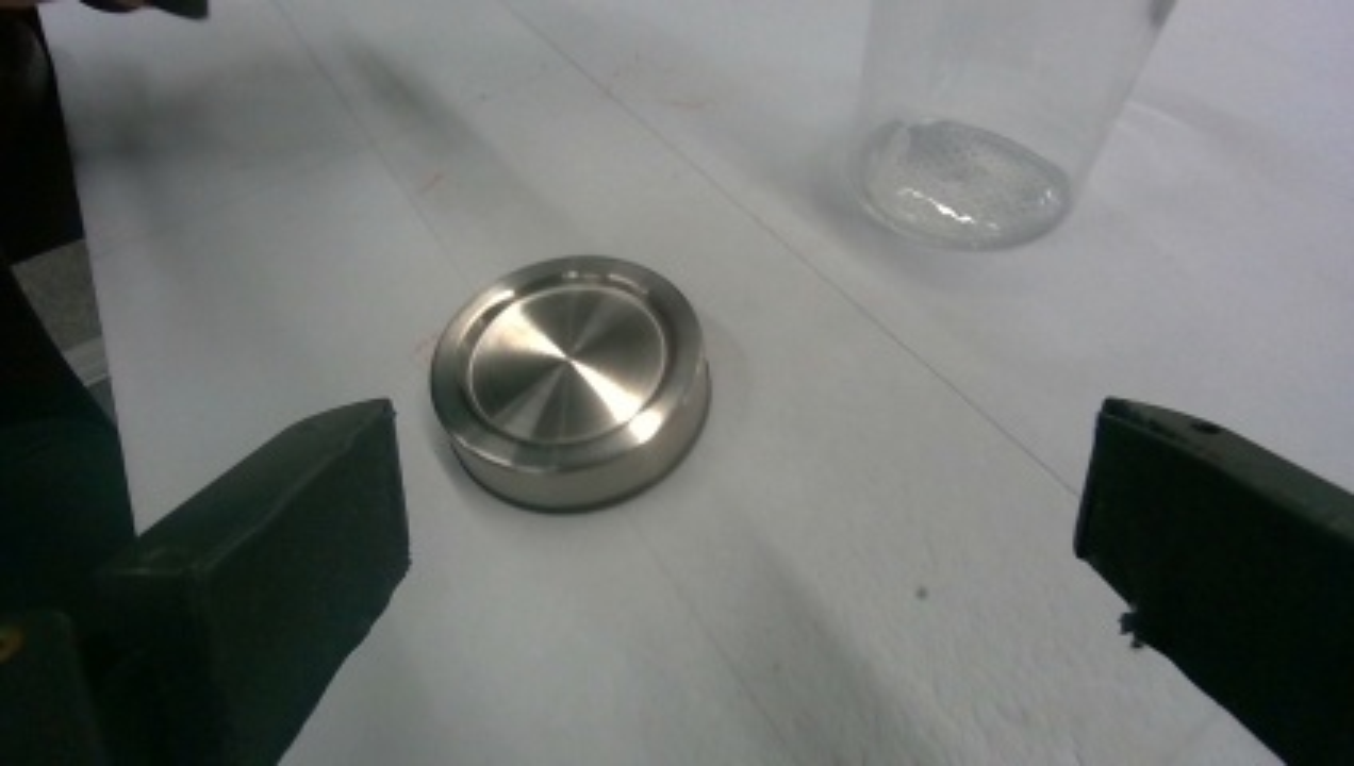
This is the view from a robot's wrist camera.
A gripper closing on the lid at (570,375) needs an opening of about 3 in.
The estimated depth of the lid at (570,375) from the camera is 7 in.
